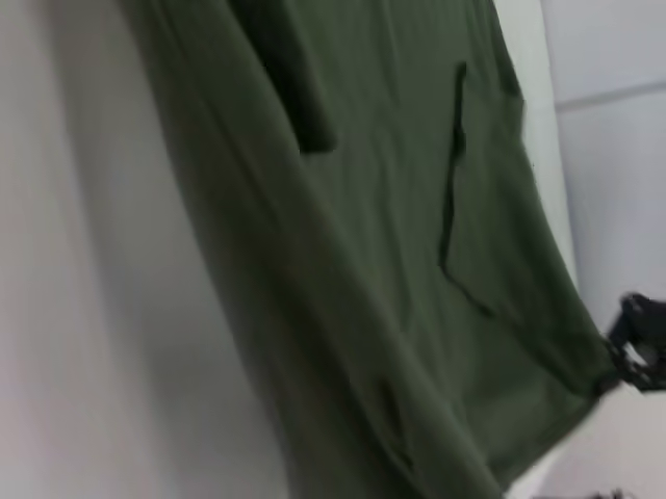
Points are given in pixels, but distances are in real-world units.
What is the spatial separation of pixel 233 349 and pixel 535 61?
671 mm

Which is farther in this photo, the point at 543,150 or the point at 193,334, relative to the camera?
the point at 543,150

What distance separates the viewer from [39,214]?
16.1cm

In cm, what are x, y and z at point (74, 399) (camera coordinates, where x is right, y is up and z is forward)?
(-6.4, -3.7, 16.3)

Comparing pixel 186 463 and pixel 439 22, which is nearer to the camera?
pixel 186 463

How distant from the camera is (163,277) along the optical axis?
0.641 feet

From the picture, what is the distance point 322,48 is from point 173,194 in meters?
0.14

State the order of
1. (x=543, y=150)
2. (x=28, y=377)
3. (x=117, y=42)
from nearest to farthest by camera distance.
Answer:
(x=28, y=377)
(x=117, y=42)
(x=543, y=150)

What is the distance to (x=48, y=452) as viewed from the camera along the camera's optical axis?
0.509 ft

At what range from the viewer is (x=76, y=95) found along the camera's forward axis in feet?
0.57

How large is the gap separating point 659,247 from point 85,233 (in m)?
0.79

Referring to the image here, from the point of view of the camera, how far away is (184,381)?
19.7 centimetres

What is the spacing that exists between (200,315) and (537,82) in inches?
26.12

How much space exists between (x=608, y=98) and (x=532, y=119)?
170 mm

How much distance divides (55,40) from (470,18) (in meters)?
0.40

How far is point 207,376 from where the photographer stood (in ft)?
0.68

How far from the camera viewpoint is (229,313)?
0.22 m

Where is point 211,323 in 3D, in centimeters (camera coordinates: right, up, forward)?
(-3.8, -2.3, 21.1)

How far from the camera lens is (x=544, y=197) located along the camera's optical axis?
28.40 inches

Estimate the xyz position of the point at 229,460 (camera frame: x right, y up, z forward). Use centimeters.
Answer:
(-3.2, -6.8, 21.0)

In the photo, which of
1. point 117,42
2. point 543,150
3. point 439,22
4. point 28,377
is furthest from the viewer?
point 543,150

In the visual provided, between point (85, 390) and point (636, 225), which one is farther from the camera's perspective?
point (636, 225)

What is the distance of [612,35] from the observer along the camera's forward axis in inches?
31.63
